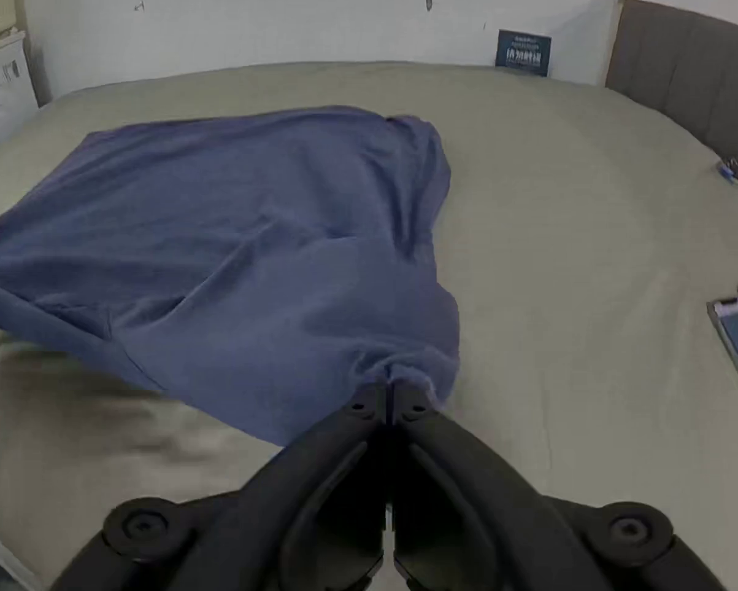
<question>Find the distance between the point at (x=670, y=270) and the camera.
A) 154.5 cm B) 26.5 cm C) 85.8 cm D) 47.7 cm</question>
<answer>B) 26.5 cm</answer>
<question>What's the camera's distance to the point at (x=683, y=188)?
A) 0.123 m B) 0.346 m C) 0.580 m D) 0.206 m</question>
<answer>B) 0.346 m</answer>
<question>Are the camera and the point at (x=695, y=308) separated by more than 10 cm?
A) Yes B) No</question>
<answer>A) Yes</answer>
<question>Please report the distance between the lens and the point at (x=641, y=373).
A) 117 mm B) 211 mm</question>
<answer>B) 211 mm</answer>
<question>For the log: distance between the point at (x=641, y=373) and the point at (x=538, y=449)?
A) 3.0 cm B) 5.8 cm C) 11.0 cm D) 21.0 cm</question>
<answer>C) 11.0 cm</answer>
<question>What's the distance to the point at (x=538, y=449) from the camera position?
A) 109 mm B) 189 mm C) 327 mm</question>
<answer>B) 189 mm</answer>
